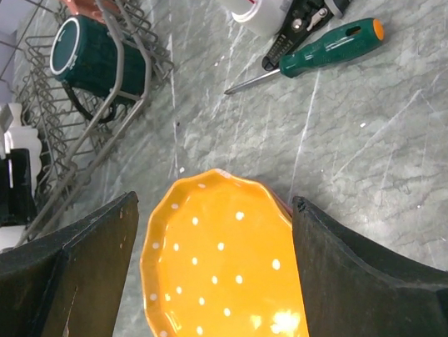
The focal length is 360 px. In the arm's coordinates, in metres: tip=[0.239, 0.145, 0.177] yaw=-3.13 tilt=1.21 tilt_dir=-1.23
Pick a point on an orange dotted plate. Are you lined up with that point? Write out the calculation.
Orange dotted plate: at (223, 300)
Where the gripper would land if lowered vertically: (365, 219)
Error right in the picture ≈ -0.117 m
Error up in the picture ≈ -0.067 m
Picture right, in the arm's axes = (cos(yaw), sin(yaw)) = (cos(-3.13), sin(-3.13)) = (-1.000, -0.012)
Picture up, in the arm's axes = (-sin(yaw), cos(yaw)) = (0.012, -1.000)
Move = error right * picture right + error up * picture up = -0.117 * (-1.000, -0.012) + (-0.067) * (0.012, -1.000) = (0.116, 0.068) m
New position = tip + move = (0.239, 0.145) + (0.116, 0.068) = (0.355, 0.213) m
Length of the move = sqrt(0.116^2 + 0.068^2) = 0.134 m
Lined up (within 0.02 m)? 0.134 >= 0.02, so no
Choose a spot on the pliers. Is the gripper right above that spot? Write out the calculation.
Pliers: at (319, 4)
Where the gripper would land if lowered vertically: (365, 219)
Error right in the picture ≈ -0.019 m
Error up in the picture ≈ 0.184 m
Picture right, in the arm's axes = (cos(yaw), sin(yaw)) = (cos(-3.13), sin(-3.13)) = (-1.000, -0.012)
Picture up, in the arm's axes = (-sin(yaw), cos(yaw)) = (0.012, -1.000)
Move = error right * picture right + error up * picture up = -0.019 * (-1.000, -0.012) + 0.184 * (0.012, -1.000) = (0.021, -0.184) m
New position = tip + move = (0.239, 0.145) + (0.021, -0.184) = (0.260, -0.039) m
Length of the move = sqrt(0.021^2 + (-0.184)^2) = 0.185 m
Lined up (within 0.02 m)? 0.185 >= 0.02, so no
